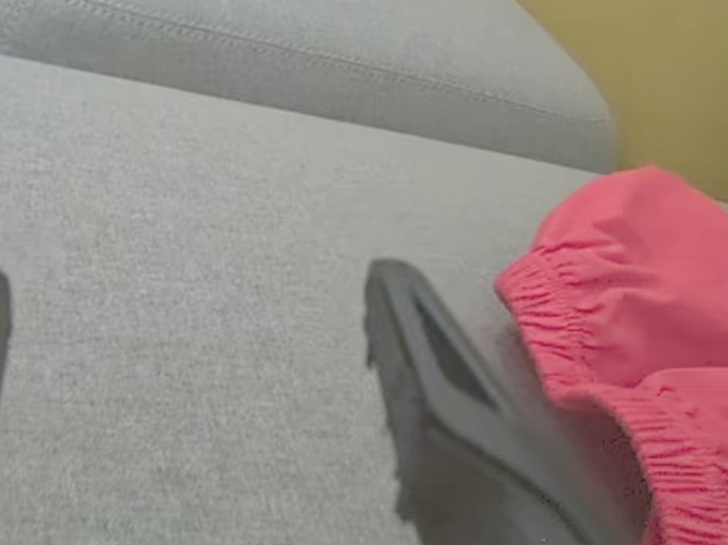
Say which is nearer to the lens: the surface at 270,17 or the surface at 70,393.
the surface at 70,393

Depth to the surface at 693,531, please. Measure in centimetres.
approximately 22.5 cm

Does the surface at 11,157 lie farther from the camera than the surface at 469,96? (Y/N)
N

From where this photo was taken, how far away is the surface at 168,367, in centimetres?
approximately 24.6 cm

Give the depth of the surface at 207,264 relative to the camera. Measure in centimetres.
approximately 29.2 cm

